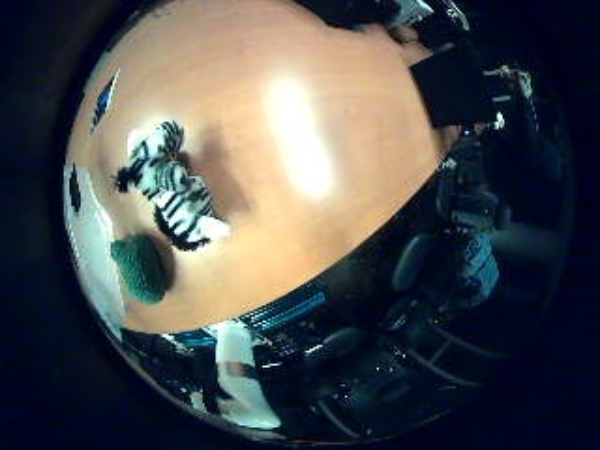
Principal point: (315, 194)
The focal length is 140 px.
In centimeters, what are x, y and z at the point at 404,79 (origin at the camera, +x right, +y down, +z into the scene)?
(30.0, -39.1, 35.2)

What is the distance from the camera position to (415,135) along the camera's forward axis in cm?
38.2

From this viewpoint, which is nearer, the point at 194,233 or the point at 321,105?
the point at 194,233

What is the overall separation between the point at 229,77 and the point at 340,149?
249 mm

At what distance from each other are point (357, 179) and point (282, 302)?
0.364m

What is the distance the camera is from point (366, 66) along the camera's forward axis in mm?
283

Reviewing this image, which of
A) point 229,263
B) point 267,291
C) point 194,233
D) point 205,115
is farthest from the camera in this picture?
point 267,291

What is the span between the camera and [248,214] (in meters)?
0.215

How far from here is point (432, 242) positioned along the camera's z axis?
3.254ft

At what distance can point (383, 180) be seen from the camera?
1.083ft

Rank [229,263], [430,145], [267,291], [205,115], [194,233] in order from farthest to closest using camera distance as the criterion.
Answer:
1. [430,145]
2. [267,291]
3. [229,263]
4. [205,115]
5. [194,233]

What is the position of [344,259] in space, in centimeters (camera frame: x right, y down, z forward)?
(25.2, 66.1, 127.1)

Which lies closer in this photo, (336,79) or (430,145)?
(336,79)

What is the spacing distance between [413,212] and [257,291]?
6.099 ft

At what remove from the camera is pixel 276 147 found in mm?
222

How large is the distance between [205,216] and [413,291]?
1626mm

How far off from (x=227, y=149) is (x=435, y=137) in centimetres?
71.1

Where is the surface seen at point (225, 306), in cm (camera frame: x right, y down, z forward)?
(-19.2, 24.0, 20.2)

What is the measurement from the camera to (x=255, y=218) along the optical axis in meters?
0.220

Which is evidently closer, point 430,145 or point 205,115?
point 205,115

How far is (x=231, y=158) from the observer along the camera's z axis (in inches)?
7.69

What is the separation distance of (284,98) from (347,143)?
15.1cm

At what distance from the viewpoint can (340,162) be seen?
0.274 metres
